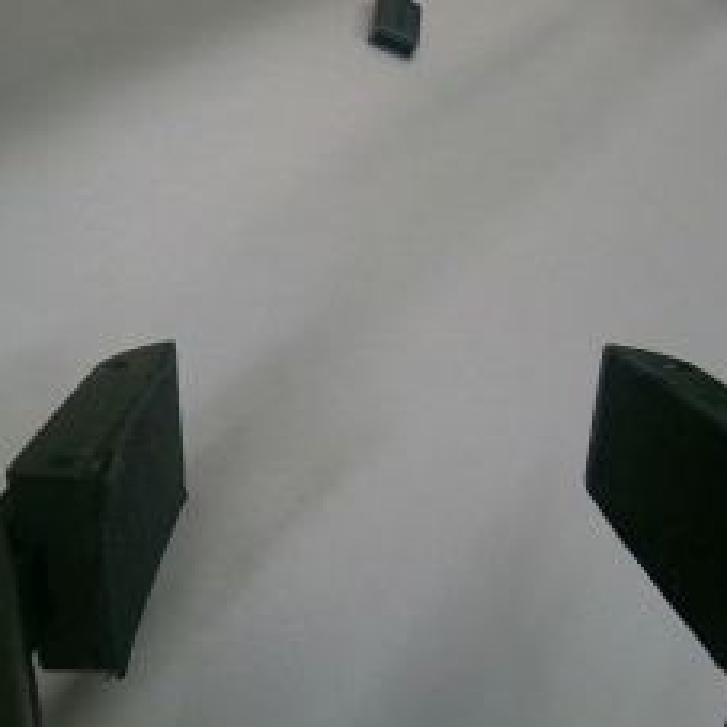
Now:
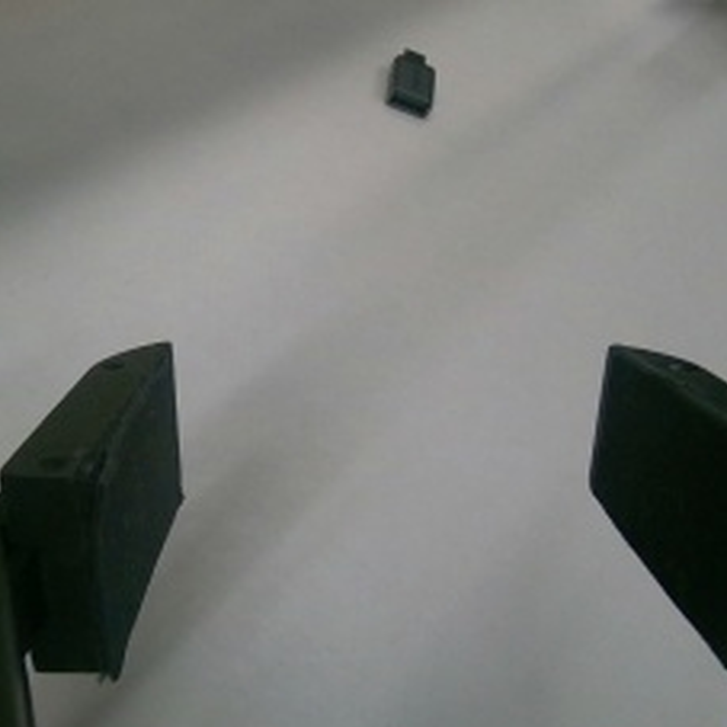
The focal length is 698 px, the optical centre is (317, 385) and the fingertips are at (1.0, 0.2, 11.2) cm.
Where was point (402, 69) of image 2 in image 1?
[386, 5]
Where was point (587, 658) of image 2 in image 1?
[568, 651]
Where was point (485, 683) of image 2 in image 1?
[468, 679]
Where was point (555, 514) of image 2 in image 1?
[543, 504]
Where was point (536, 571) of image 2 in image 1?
[521, 563]
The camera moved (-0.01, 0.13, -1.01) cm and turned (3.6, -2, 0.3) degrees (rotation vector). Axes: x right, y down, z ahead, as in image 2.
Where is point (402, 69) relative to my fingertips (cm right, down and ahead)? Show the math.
In image 1: (386, 5)
Lens distortion: small
With the camera's turn undone = (386, 5) rotated by (-3.6, 2, -0.3) degrees = (406, 58)
Parallax in y = 58 − 69 = -11 px
Pixels from centre = 58 − 385 = -327 px
Depth = (focal length × move down − pixels from centre × move ahead) / parallax = (698 × 0.13 − (-327) × (-1.01)) / (-11) = (90.74 − 330.27) / (-11) = -239.53 / (-11) = 21.8 cm
Right of the camera = (x − centre x) × depth / focal length = (402 − 317) × 21.8 / 698 = 2.7 cm
Down from the camera = (y − centre y) × depth / focal length = (69 − 385) × 21.8 / 698 = -9.9 cm
Offset = (right, down, depth) − fingertips = (2.7, -9.9, 21.8) − (1.0, 0.2, 11.2) = (1.7, -10.1, 10.6) cm
If I closed now, would that point be between the fingertips? no
